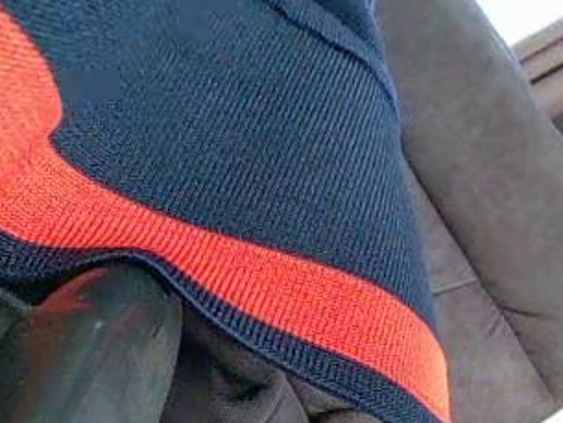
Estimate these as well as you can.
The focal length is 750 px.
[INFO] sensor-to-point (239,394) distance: 0.121 metres.
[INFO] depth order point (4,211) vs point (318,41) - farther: Point (318,41).
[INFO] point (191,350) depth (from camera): 0.106 metres.
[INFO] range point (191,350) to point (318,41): 0.056 metres.
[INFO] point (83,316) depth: 0.072 metres.
